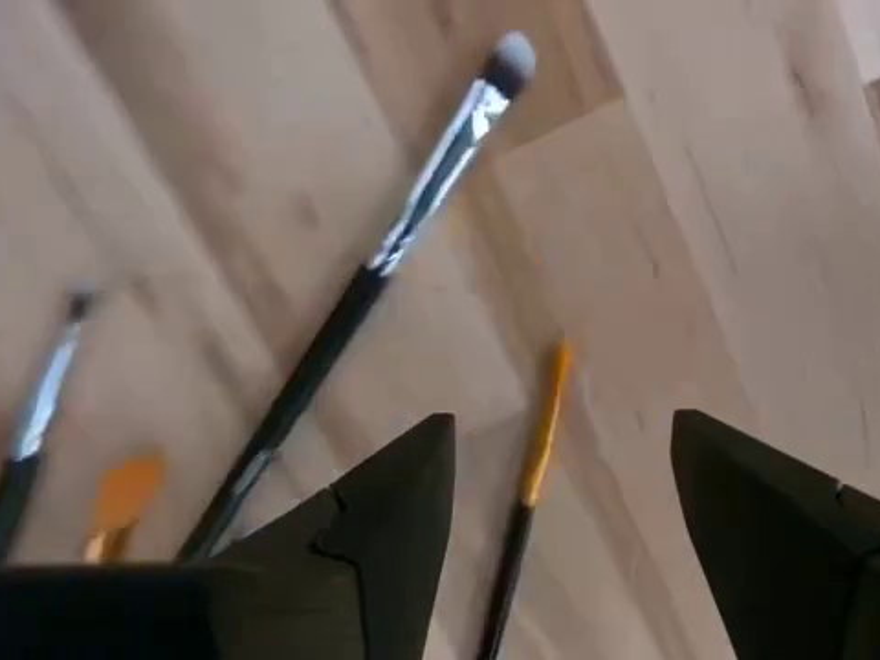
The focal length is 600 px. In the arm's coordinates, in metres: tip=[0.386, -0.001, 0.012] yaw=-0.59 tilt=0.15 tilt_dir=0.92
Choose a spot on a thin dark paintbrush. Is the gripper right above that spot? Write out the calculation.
Thin dark paintbrush: pixel (545, 439)
Spot straight below the gripper: (565, 393)
Offset right in the image ≈ -0.004 m
Offset up in the image ≈ -0.010 m
Image right, in the arm's axes = (cos(yaw), sin(yaw)) = (cos(-0.59), sin(-0.59)) = (0.831, -0.556)
Image up, in the arm's axes = (-sin(yaw), cos(yaw)) = (0.556, 0.831)
Move = offset right · image right + offset up · image up = -0.004 · (0.831, -0.556) + (-0.010) · (0.556, 0.831) = (-0.009, -0.006) m
Target = tip + move = (0.386, -0.001) + (-0.009, -0.006) = (0.377, -0.007) m
Length of the move = √((-0.009)² + (-0.006)²) = 0.011 m
Lined up (within 0.02 m)? 0.011 < 0.02, so yes
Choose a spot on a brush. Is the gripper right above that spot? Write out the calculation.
Brush: pixel (508, 72)
Spot straight below the gripper: (565, 393)
Offset right in the image ≈ -0.012 m
Offset up in the image ≈ 0.065 m
Image right, in the arm's axes = (cos(yaw), sin(yaw)) = (cos(-0.59), sin(-0.59)) = (0.831, -0.556)
Image up, in the arm's axes = (-sin(yaw), cos(yaw)) = (0.556, 0.831)
Move = offset right · image right + offset up · image up = -0.012 · (0.831, -0.556) + 0.065 · (0.556, 0.831) = (0.026, 0.061) m
Target = tip + move = (0.386, -0.001) + (0.026, 0.061) = (0.412, 0.060) m
Length of the move = √(0.026² + 0.061²) = 0.066 m
Lined up (within 0.02 m)? 0.066 ≥ 0.02, so no
